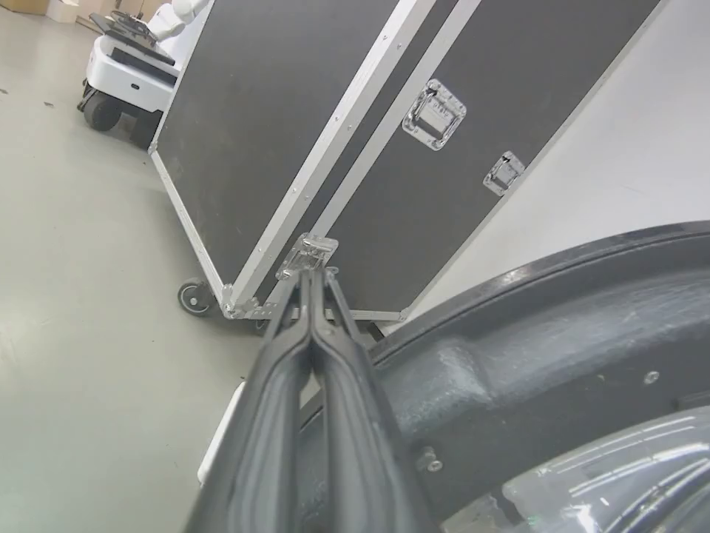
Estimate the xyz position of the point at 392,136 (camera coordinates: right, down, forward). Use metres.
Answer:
(0.072, -0.253, 0.712)

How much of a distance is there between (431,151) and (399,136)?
11.6cm

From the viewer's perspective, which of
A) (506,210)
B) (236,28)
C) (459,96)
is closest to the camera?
(459,96)

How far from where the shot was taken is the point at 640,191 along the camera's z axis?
953 millimetres

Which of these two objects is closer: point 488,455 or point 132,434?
point 488,455

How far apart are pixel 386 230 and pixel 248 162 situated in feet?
1.210

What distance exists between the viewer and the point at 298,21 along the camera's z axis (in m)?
0.724

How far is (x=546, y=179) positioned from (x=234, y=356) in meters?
1.017

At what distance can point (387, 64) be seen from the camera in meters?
0.590

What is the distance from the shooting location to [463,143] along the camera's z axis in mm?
855

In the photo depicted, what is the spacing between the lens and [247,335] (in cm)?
102.5

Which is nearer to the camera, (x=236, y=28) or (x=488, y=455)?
(x=488, y=455)

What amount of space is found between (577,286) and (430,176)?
0.743 m

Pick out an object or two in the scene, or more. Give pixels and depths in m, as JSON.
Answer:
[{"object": "large black flight case", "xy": [319, 134], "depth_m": 0.653}]

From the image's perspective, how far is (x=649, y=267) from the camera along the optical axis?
16.6 cm

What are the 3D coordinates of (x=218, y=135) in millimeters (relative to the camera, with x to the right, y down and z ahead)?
(-354, -341, 901)

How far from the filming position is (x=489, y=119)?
849mm

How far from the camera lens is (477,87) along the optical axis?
753mm
